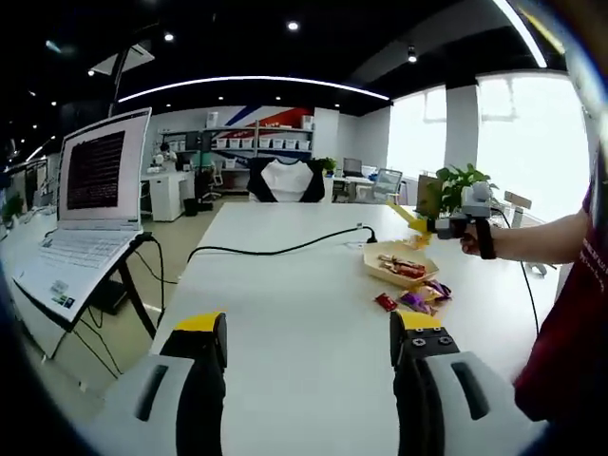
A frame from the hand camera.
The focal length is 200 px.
- Which is nearer to us in this shot, the point at [199, 201] or the point at [334, 100]? Reply in plain English.
- Pretty sure it's the point at [199, 201].
- Which object lies further away from the lens, the point at [429, 165] or the point at [312, 123]? Reply in plain English.
- The point at [312, 123] sits farther back.
- the point at [348, 356] further than 40 centimeters from cam
- no
- I want to know how far the point at [230, 263] is from the camera. (Unit: cm) A rough figure will do. Reply in plain English.
- 45 centimeters or so.
